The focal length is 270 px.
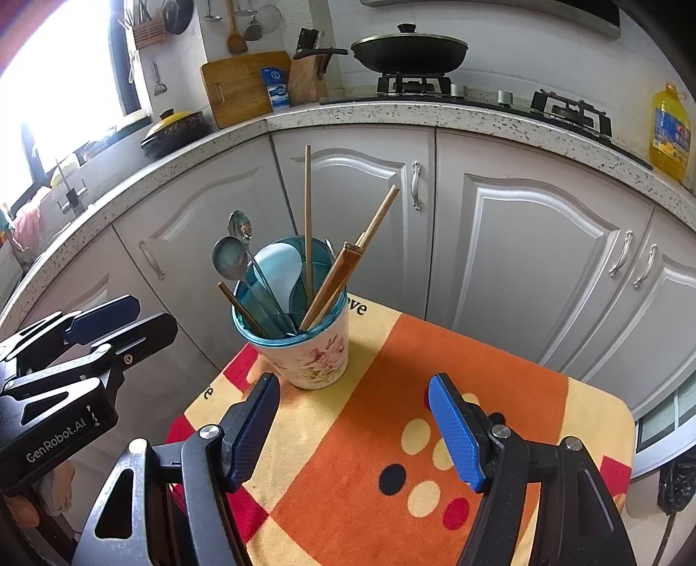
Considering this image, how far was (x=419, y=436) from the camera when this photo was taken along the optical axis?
0.259 meters

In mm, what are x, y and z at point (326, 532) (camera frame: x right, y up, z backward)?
(-24, -223, -198)

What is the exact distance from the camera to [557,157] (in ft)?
0.931

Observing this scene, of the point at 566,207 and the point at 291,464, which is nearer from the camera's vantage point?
the point at 291,464

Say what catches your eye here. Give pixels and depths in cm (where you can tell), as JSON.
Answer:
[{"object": "speckled counter", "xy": [391, 113], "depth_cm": 38.8}, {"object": "teal insert", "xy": [293, 324]}, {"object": "pale blue spatula", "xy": [276, 272], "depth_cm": 28.9}]

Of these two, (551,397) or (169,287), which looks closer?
(551,397)

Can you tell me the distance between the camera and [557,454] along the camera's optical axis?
0.062m

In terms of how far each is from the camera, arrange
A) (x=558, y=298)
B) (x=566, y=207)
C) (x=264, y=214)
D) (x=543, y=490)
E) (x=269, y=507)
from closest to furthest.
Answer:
(x=543, y=490)
(x=269, y=507)
(x=566, y=207)
(x=558, y=298)
(x=264, y=214)

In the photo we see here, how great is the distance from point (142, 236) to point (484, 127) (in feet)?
2.231

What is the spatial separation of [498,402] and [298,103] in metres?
1.093

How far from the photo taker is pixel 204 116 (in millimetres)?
659

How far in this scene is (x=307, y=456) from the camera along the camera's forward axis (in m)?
0.259

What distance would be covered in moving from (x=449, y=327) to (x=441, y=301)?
0.323 ft

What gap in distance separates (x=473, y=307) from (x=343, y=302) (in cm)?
50.0

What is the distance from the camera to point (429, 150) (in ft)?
1.393

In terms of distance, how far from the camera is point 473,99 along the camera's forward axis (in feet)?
1.277

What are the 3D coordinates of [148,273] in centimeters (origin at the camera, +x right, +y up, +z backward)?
(-45.0, 7.9, -47.0)

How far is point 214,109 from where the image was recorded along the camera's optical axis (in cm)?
62.6
